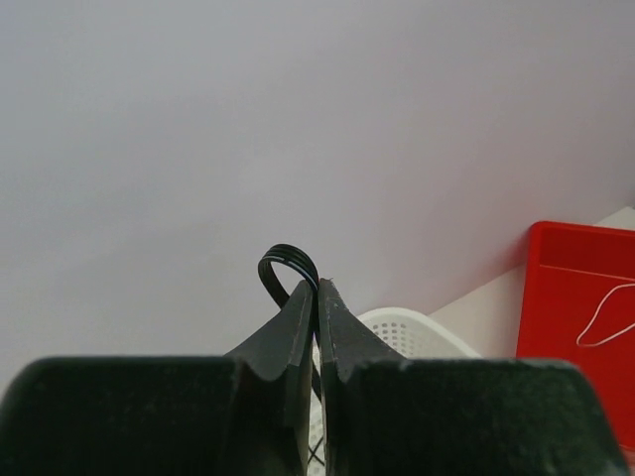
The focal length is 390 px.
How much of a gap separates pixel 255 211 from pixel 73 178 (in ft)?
0.45

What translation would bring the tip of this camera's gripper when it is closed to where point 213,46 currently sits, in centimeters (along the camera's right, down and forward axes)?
(-6.8, -14.8, 10.6)

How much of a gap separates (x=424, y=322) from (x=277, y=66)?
0.33 metres

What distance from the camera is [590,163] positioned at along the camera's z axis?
0.52 meters

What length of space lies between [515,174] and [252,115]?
33.7 cm

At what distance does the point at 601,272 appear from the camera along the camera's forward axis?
1.796ft

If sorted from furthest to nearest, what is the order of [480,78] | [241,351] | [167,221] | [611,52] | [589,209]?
[589,209] > [611,52] > [480,78] > [167,221] > [241,351]

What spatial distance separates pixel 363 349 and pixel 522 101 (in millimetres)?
416

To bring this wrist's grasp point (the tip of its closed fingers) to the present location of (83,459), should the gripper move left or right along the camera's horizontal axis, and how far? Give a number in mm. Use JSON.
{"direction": "left", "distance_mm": 16}

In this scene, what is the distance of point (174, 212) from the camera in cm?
31.1

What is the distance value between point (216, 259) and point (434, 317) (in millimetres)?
350

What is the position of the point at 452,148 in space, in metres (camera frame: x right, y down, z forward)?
(0.137, -0.099, 0.399)

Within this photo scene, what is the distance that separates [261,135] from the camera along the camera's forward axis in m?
0.30

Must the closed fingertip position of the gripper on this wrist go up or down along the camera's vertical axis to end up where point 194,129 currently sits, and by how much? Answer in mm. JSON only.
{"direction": "up", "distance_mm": 100}

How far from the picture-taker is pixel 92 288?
12.56 inches

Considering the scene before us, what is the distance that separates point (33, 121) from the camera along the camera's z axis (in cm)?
23.7

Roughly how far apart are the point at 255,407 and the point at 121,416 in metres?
0.01

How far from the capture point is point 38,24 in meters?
0.21

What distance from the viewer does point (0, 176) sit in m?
0.25

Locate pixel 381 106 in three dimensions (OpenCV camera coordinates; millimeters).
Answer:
(53, -119, 335)

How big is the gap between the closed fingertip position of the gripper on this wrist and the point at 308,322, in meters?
0.05

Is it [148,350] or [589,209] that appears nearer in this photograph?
[148,350]

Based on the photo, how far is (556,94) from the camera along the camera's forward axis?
1.369ft

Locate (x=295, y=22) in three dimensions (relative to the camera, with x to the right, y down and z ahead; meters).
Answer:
(-0.017, -0.154, 0.267)

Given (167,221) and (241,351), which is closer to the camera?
(241,351)

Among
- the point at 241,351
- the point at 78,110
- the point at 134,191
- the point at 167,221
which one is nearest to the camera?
the point at 241,351
